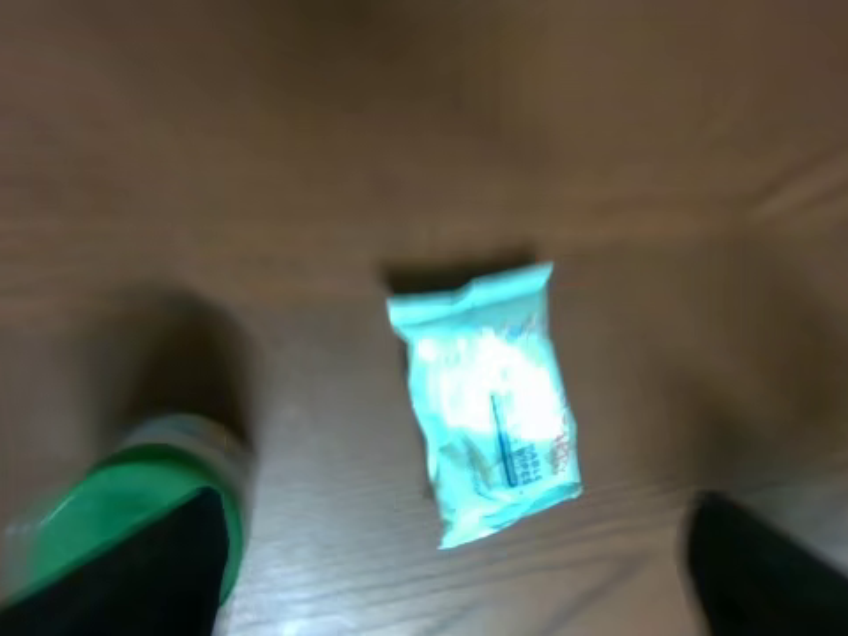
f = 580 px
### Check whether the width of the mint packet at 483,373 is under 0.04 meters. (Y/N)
N

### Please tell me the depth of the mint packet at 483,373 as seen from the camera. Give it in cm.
28.0 centimeters

